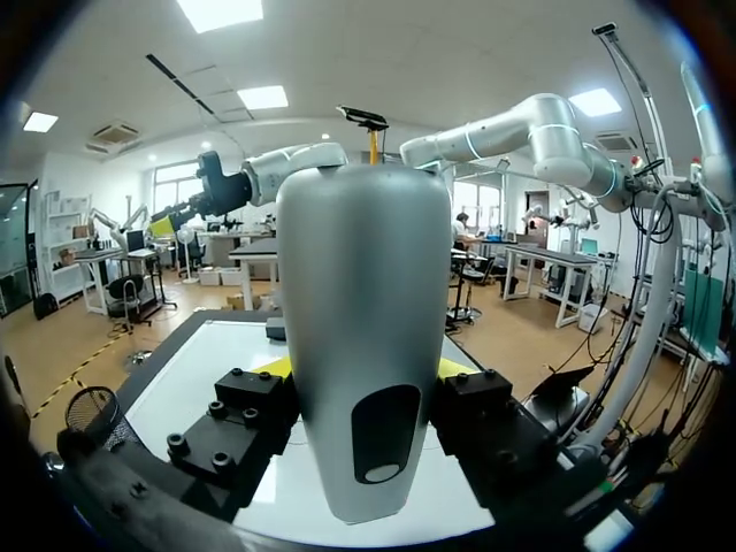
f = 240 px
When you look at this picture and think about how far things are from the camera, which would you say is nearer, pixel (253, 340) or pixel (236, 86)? Pixel (253, 340)
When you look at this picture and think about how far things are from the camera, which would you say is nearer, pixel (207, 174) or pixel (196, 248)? Pixel (207, 174)
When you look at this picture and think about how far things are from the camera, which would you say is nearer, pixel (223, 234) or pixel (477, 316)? Pixel (477, 316)
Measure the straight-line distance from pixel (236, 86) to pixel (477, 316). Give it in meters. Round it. 3.9 m
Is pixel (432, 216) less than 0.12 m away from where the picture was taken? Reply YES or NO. YES
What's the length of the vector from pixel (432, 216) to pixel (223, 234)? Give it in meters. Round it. 4.2 m
